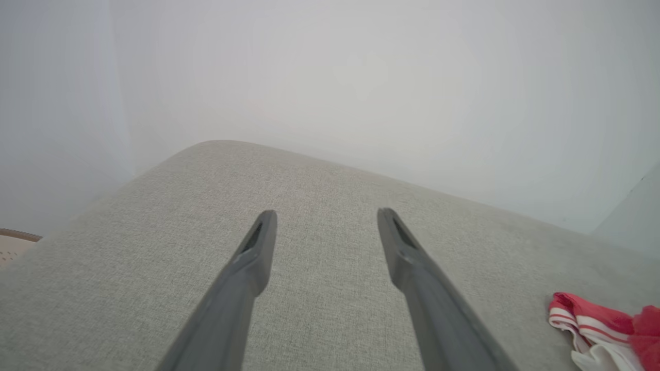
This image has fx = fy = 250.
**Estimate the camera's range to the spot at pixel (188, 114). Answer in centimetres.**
~62.4 cm.

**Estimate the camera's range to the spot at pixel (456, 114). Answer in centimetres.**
~56.8 cm.

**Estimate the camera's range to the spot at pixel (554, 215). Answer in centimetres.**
~68.0 cm.

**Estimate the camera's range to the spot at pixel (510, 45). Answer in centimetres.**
~49.0 cm.

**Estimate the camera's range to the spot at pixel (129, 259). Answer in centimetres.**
~22.3 cm.

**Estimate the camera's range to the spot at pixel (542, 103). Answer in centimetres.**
~54.1 cm.

